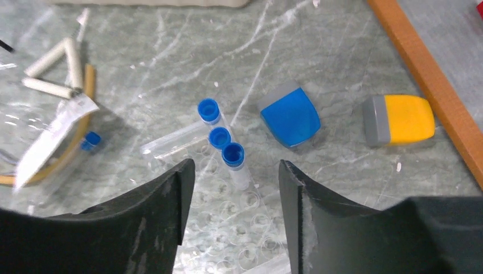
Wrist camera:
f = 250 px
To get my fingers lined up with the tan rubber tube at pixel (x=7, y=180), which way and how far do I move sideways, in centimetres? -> That's 22.0cm to the left.
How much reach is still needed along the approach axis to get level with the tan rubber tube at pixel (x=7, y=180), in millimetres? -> Approx. 35mm.
